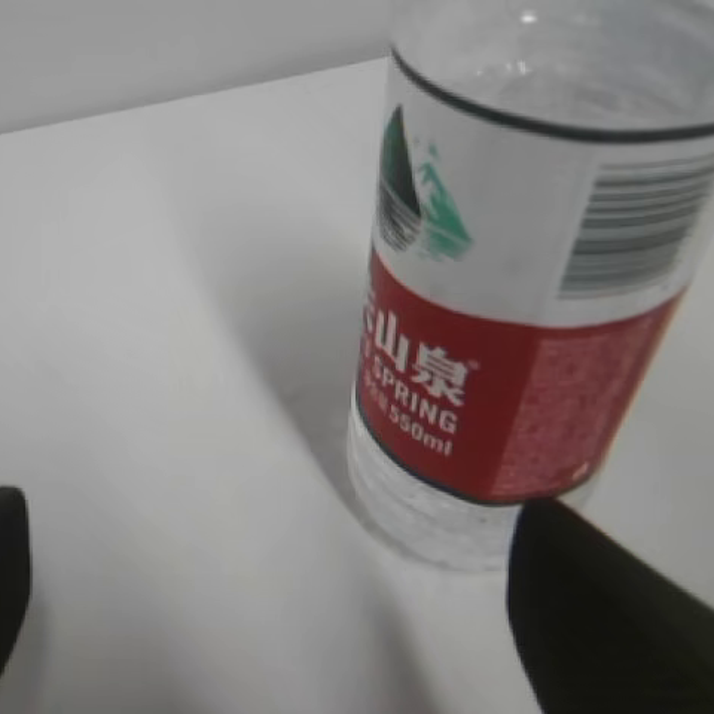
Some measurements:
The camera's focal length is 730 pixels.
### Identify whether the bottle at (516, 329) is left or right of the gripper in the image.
Right, that's it.

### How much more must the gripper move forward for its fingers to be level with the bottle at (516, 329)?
Around 1.6 centimeters to go.

